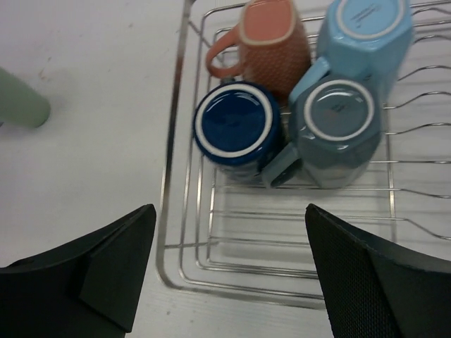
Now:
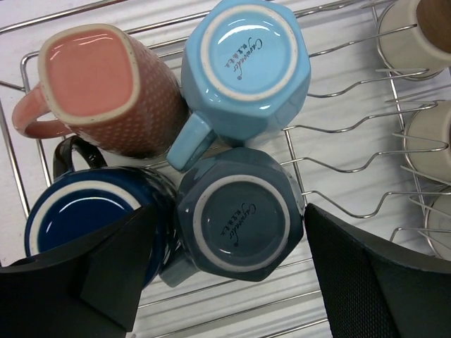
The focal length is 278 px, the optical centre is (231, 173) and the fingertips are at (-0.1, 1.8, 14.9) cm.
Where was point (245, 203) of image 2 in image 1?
[343, 102]
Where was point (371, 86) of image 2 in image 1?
out of view
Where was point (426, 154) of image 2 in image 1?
out of view
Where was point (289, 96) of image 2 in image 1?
[393, 40]
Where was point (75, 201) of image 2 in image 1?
[230, 96]
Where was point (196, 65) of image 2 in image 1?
[332, 17]
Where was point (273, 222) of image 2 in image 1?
[359, 116]
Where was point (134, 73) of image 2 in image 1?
[293, 20]
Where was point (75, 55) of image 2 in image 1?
[263, 8]
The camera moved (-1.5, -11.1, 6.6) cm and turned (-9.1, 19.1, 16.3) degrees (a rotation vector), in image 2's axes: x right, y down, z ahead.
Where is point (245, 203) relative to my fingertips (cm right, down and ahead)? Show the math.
Same point in image 1: (343, 102)
Lens distortion: small
Without the rotation = (343, 102) rotated by (9.1, -19.1, -16.3) degrees = (219, 43)
Shift in y = 43 − 203 = -160 px
Pixels from centre = 43 − 173 = -130 px
Depth = (focal length × move down − pixels from centre × move ahead) ÷ shift = (278 × (-11.1) − (-130) × 6.6) ÷ (-160) = (-3085.8 − (-858)) ÷ (-160) = -2227.8 ÷ (-160) = 13.9 cm
Right of the camera = (x − centre x) × depth ÷ focal length = (245 − 231) × 13.9 ÷ 278 = 0.7 cm
Down from the camera = (y − centre y) × depth ÷ focal length = (203 − 173) × 13.9 ÷ 278 = 1.5 cm
Offset = (right, down, depth) − fingertips = (0.7, 1.5, 13.9) − (-0.1, 1.8, 14.9) = (0.8, -0.3, -1.0) cm
Is that point where the fingertips would close? yes
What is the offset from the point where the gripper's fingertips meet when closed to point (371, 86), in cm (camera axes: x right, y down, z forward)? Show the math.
Same point in image 1: out of view, so can't triangulate
Depth ≈ 27.8 cm
Right of the camera = (x − centre x) × depth ÷ focal length = (371 − 231) × 27.8 ÷ 278 = 14.0 cm
Down from the camera = (y − centre y) × depth ÷ focal length = (86 − 173) × 27.8 ÷ 278 = -8.7 cm
Offset = (right, down, depth) − fingertips = (14.0, -8.7, 27.8) − (-0.1, 1.8, 14.9) = (14.1, -10.5, 12.9) cm
Is that point where the fingertips would close? no
